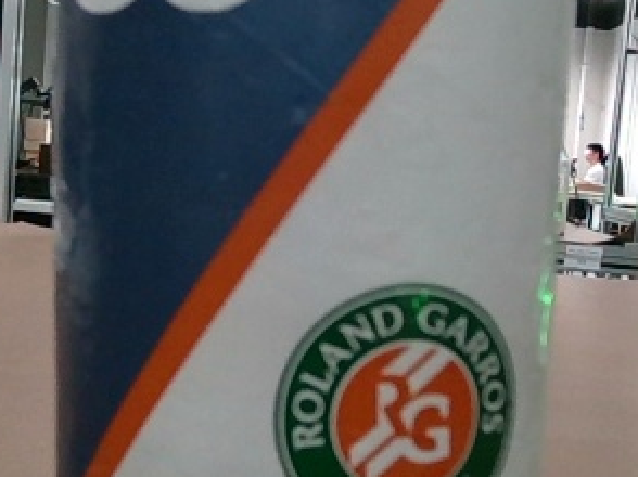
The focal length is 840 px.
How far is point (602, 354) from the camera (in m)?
0.70
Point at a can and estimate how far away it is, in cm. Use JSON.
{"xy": [304, 220], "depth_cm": 8.4}
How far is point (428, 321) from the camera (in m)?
0.09
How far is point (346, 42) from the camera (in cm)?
8.2
